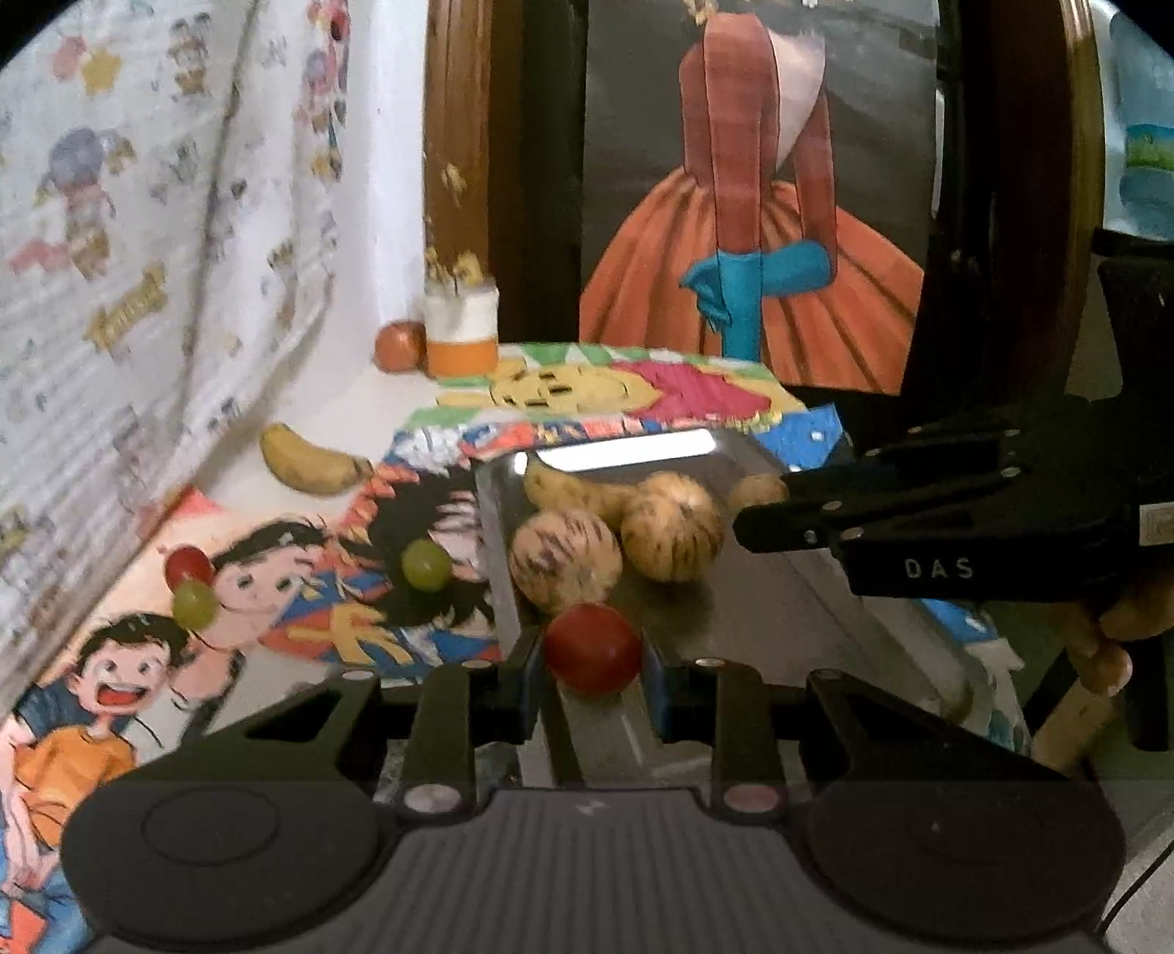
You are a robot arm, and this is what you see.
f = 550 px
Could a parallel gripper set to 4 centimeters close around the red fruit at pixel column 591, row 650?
yes
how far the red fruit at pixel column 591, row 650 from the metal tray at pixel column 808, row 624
about 14.8 centimeters
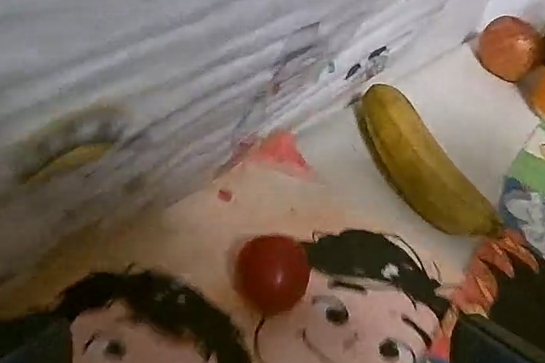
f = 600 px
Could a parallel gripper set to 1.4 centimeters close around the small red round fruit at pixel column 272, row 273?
no
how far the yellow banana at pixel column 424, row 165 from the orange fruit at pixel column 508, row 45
about 27.0 centimeters
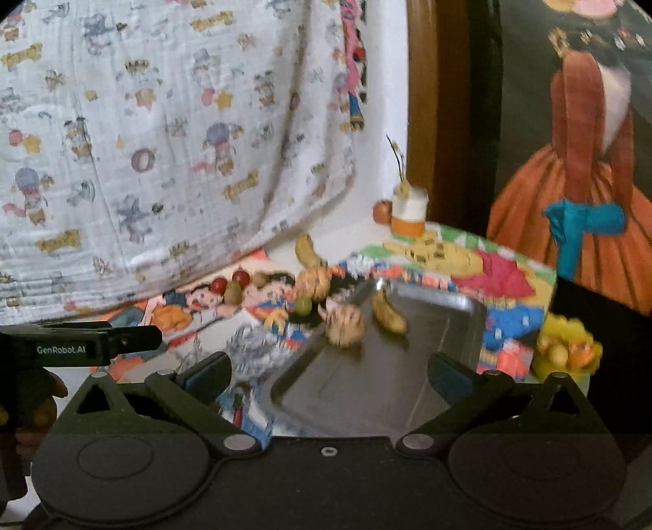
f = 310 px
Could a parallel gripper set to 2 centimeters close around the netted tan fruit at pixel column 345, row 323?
no
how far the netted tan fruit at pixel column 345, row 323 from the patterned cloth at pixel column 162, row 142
about 35.1 centimeters
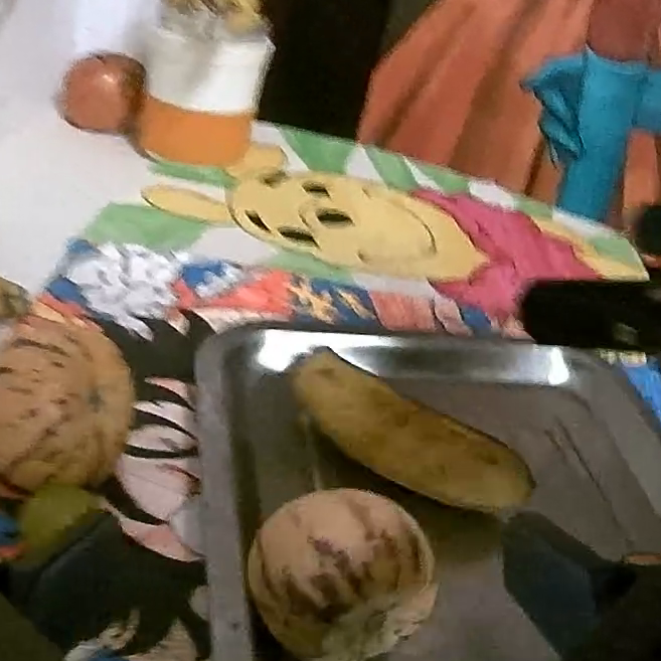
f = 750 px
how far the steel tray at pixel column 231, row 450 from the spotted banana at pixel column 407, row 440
about 6.1 centimeters
